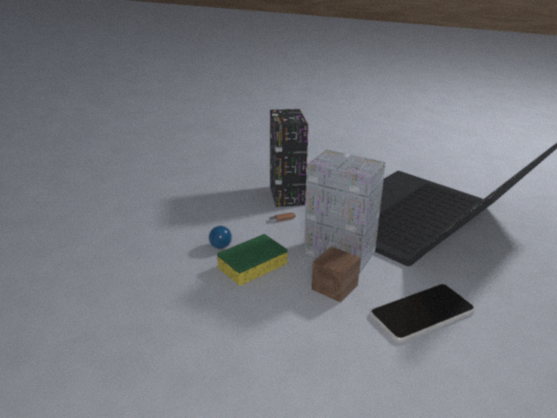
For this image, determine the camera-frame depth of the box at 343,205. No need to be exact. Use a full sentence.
The range from the camera to the box at 343,205 is 78 cm.
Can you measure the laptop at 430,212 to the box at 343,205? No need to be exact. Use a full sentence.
From the laptop at 430,212 to the box at 343,205 it is 27 cm.
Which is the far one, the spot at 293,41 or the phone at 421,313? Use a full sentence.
Measured from the camera, the farther of the spot at 293,41 and the phone at 421,313 is the spot at 293,41.
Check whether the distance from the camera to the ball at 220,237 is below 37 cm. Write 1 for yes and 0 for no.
0
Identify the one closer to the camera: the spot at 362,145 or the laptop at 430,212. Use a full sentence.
Checking the spot at 362,145 against the laptop at 430,212, the one with less depth is the laptop at 430,212.
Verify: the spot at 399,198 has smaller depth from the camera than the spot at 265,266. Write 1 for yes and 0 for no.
0
